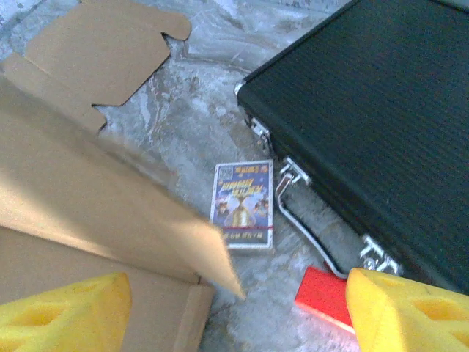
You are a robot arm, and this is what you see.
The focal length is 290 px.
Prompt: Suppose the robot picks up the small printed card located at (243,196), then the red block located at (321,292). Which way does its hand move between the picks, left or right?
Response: right

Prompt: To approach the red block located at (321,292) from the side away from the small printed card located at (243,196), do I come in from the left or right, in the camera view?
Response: right

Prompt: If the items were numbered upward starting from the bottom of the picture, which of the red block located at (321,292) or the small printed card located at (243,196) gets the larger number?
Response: the small printed card

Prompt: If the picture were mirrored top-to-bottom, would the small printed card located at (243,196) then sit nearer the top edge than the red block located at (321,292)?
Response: no

